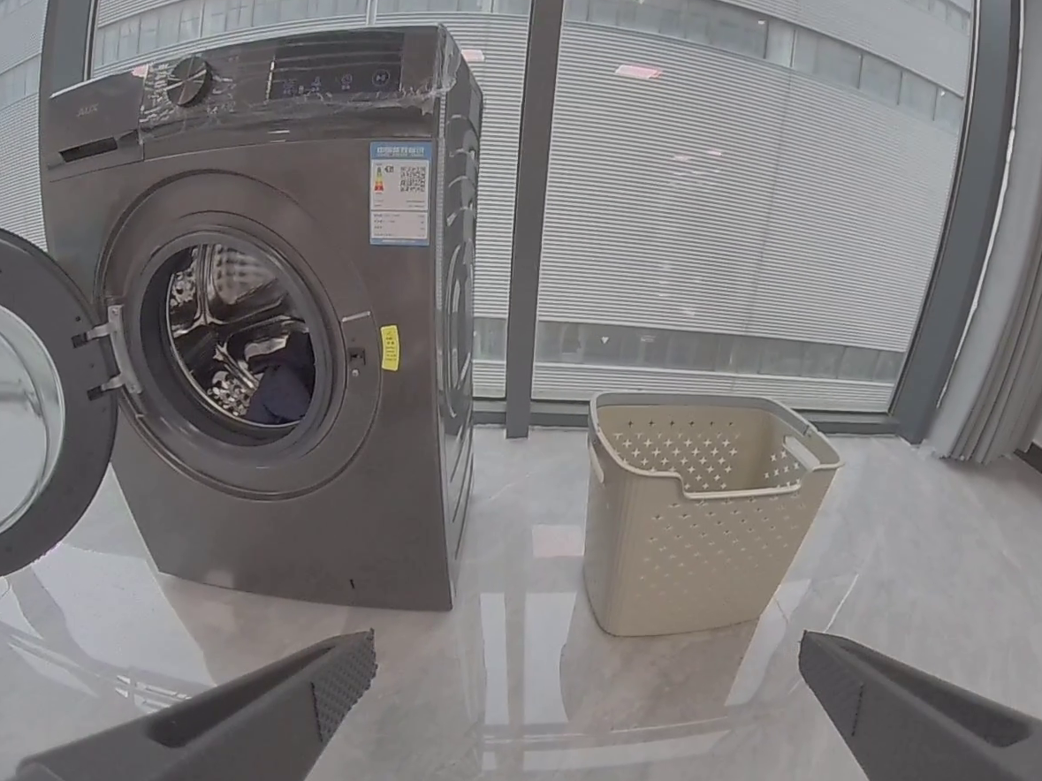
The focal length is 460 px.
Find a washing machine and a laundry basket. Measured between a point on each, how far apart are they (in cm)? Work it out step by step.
Washing machine: pixel (258, 487), depth ≈ 58.7 cm
Laundry basket: pixel (698, 522), depth ≈ 61.7 cm
Gap across the image ≈ 63.8 cm
Depth gap = 61.7 − 58.7 = 3.0 cm
Total distance = √(gap across the image² + depth gap²) = √(63.8² + 3.0²) = 63.9 cm
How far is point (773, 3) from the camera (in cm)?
95.3
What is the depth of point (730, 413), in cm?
83.6
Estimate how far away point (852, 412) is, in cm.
161.5
